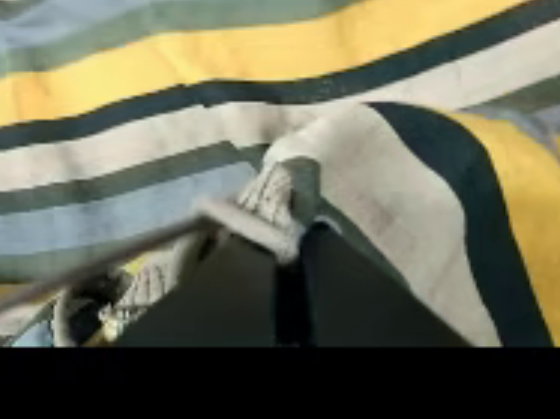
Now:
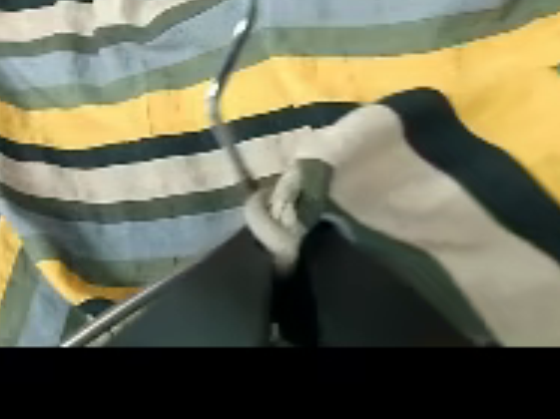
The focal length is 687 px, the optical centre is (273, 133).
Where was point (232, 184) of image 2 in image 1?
[110, 171]
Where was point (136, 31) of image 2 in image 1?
[1, 6]
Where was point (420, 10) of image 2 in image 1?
out of view
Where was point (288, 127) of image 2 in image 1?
[171, 104]
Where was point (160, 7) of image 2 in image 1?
out of view
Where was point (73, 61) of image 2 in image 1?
out of view
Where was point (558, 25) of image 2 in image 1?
out of view
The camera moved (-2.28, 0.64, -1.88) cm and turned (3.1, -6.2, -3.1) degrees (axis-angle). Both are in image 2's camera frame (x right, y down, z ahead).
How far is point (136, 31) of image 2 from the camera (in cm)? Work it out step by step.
Same point in image 1: (1, 6)
Lens distortion: small
Without the rotation = (1, 6) rotated by (-3.1, 6.2, 3.1) degrees = (92, 36)
Shift in x = 92 - 136 = -44 px
Pixels from centre = 92 - 273 = -181 px
Depth = (focal length * move right - pixels from centre * move ahead) / shift = (687 * (-2.28) - (-181) * (-1.88)) / (-44) = (-1566.36 - 340.28) / (-44) = -1906.64 / (-44) = 43.3 cm
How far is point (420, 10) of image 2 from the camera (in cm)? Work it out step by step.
Same point in image 1: out of view, so can't triangulate
Depth by eye ≈ 37.1 cm
